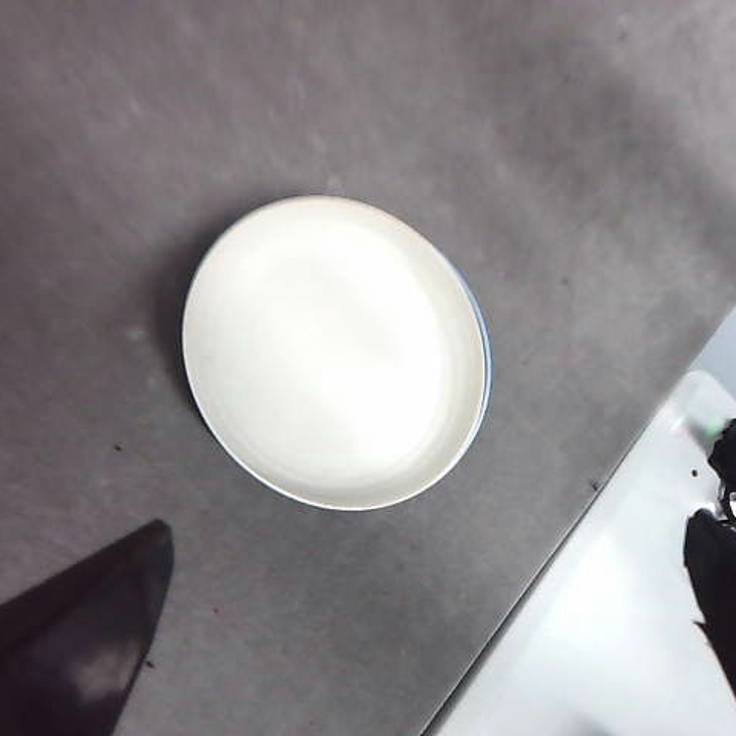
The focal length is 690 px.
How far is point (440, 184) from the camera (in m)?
0.537
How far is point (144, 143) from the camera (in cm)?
45.3
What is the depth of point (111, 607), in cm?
10.2
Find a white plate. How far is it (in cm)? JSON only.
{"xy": [331, 350], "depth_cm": 46.4}
